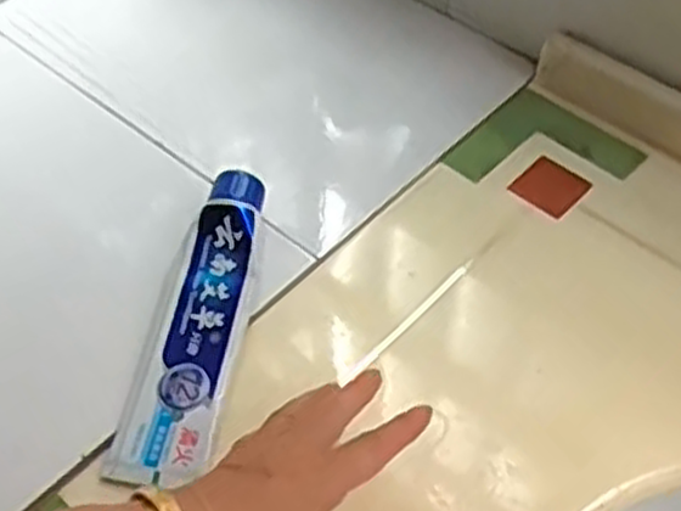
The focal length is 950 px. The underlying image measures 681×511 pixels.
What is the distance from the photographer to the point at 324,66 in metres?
1.035

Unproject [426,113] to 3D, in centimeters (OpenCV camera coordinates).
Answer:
(10.0, -16.6, 112.7)

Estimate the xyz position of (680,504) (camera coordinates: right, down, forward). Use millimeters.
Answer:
(210, 154, 598)

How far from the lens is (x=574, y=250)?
585 millimetres

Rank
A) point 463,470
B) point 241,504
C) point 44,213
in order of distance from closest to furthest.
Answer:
point 241,504 < point 463,470 < point 44,213

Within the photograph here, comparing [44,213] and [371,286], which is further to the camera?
[44,213]

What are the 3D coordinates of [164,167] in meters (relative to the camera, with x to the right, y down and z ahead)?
(-0.166, -0.083, 0.890)

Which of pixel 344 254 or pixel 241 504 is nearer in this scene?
pixel 241 504

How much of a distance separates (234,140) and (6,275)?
30.1 centimetres

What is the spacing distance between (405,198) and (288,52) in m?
0.448

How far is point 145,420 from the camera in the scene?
480 mm

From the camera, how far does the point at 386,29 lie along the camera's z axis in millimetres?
1038

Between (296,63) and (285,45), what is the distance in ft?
0.103

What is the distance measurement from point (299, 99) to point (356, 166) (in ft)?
0.436

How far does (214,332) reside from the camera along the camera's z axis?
514 millimetres

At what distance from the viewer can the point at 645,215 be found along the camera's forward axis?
0.599 m

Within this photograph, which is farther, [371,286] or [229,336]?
[371,286]

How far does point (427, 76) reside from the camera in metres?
1.095

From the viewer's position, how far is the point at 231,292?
1.734ft

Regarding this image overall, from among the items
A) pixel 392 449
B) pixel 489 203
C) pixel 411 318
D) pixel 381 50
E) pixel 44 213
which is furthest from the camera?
pixel 381 50

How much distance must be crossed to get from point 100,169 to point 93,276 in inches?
6.01

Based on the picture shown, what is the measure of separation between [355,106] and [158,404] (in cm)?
66.6

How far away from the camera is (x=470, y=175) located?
605 millimetres
